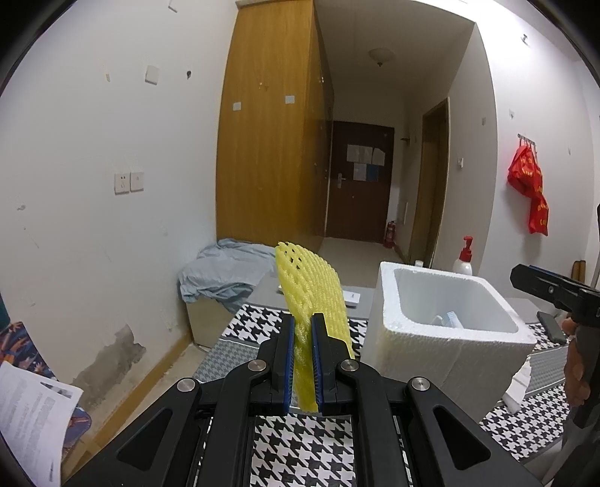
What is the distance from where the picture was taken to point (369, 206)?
375.6 cm

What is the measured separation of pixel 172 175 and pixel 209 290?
64.2 cm

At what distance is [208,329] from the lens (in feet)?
4.02

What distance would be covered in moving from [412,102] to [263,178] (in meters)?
2.90

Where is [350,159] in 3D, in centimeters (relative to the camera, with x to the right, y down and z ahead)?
(82.2, -170.1, 355.3)

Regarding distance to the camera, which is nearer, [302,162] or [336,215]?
[302,162]

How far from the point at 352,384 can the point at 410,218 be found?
3.23m

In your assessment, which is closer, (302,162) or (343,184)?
(302,162)

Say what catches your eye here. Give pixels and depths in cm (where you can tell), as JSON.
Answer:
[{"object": "grey cloth", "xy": [225, 274], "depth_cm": 119.0}, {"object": "yellow foam net", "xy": [311, 296]}]

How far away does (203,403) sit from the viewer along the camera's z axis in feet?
0.21

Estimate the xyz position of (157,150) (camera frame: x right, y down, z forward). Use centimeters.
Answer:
(-69.1, -53.1, 85.6)

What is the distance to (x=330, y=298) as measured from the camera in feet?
0.48

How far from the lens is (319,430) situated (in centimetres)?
22.5

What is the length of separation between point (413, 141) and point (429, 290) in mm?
3276

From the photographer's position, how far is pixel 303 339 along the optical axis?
0.373ft

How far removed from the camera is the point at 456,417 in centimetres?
4.6

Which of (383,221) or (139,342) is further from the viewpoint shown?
(383,221)

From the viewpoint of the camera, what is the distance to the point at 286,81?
3.788ft
